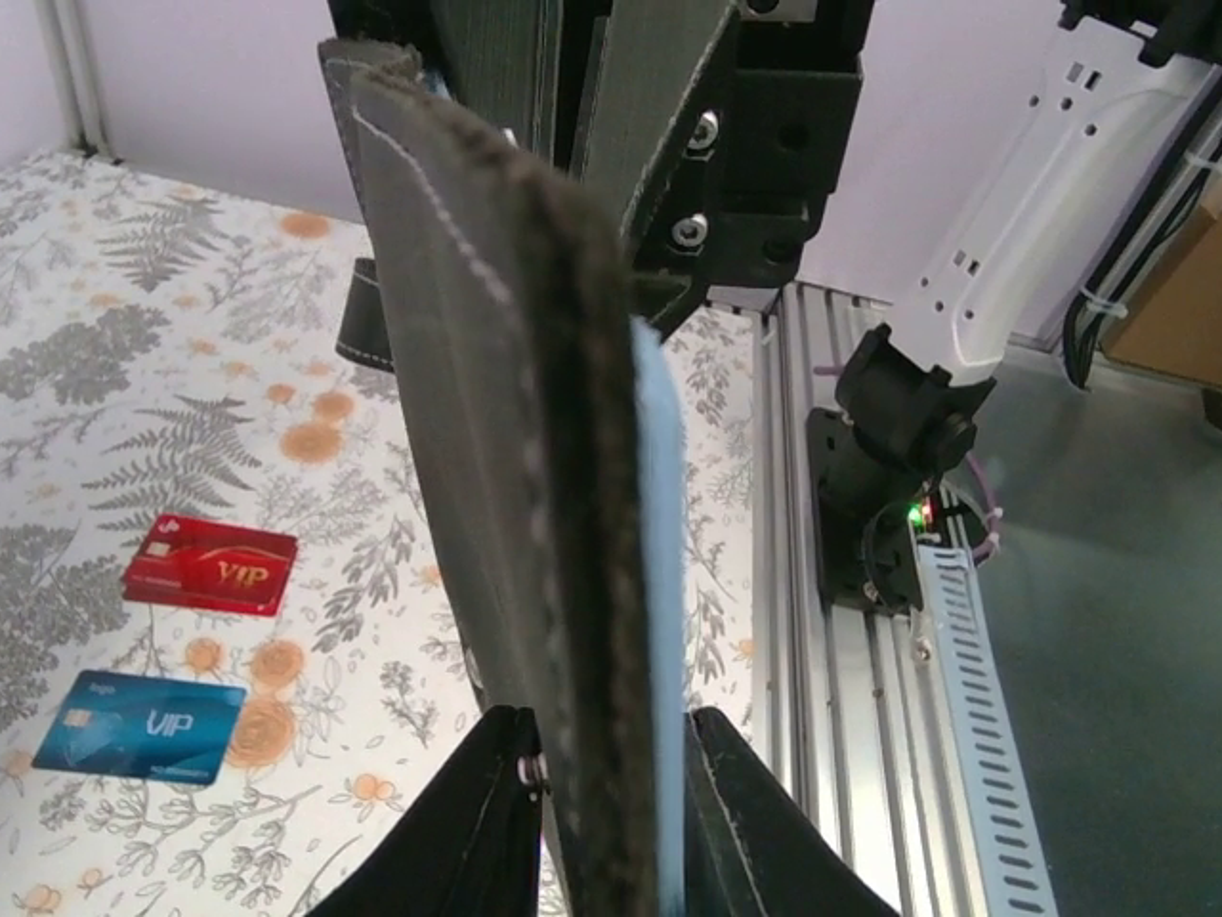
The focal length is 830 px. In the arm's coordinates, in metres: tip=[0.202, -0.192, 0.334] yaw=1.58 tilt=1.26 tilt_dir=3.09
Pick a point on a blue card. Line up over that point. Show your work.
Blue card: pixel (142, 726)
Spot straight below the gripper: below the picture
Gap right in the picture ~ -0.182 m
Gap up in the picture ~ 0.162 m
Picture right, in the arm's axes = (cos(yaw), sin(yaw)) = (cos(1.58), sin(1.58)) = (-0.009, 1.000)
Picture up, in the arm's axes = (-sin(yaw), cos(yaw)) = (-1.000, -0.009)
Move = gap right * picture right + gap up * picture up = -0.182 * (-0.009, 1.000) + 0.162 * (-1.000, -0.009) = (-0.160, -0.183) m
Goal = tip + move = (0.202, -0.192) + (-0.160, -0.183) = (0.042, -0.375) m
Length of the move = sqrt((-0.160)**2 + (-0.183)**2) = 0.243 m
Already lined up (within 0.02 m)? 0.243 >= 0.02, so no
